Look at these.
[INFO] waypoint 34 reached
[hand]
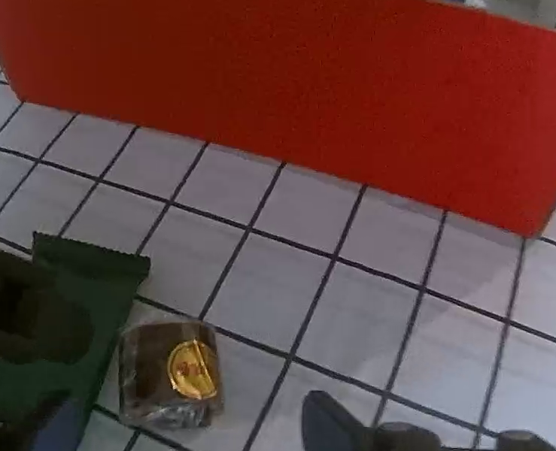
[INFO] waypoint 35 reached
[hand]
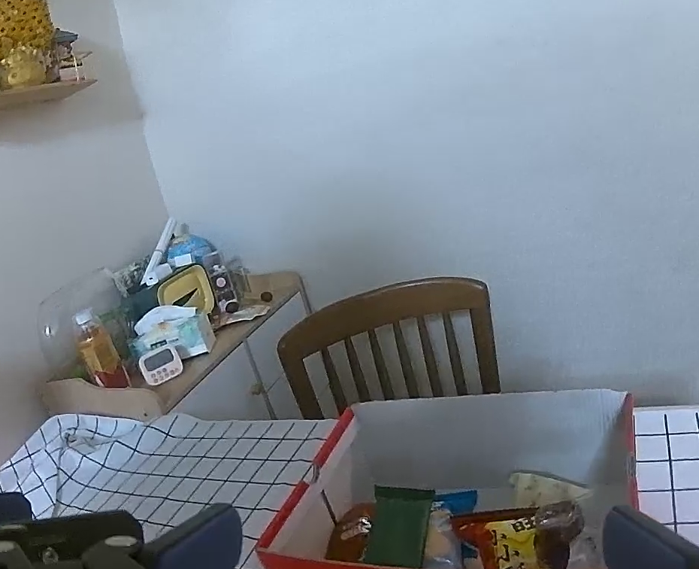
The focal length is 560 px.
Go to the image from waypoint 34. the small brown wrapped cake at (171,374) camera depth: 0.172 m
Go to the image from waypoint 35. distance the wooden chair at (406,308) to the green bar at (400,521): 0.758 m
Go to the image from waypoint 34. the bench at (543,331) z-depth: 0.211 m
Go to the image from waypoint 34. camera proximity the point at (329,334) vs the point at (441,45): the point at (441,45)
